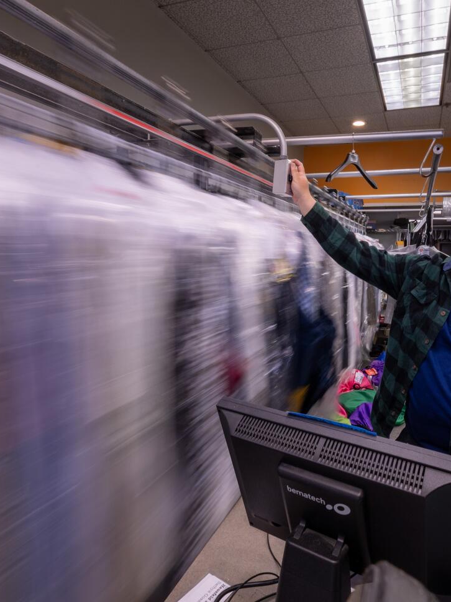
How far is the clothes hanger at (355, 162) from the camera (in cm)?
155.8
